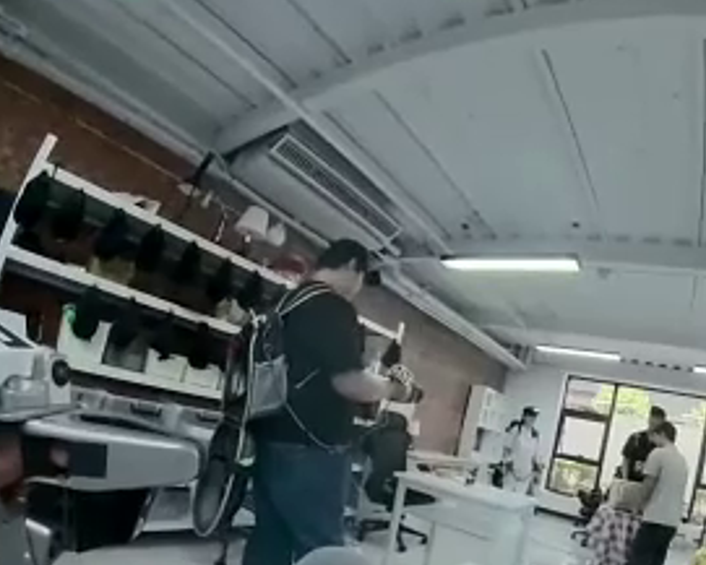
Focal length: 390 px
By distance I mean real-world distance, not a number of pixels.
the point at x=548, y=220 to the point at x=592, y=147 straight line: 0.96 m
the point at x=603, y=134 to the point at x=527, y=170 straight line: 0.66 m
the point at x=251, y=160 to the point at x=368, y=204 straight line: 0.96 m
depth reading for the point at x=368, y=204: 3.51 m
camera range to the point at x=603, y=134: 2.03 m
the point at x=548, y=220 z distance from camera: 3.04 m
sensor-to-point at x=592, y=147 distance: 2.16 m
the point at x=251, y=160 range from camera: 3.20 m
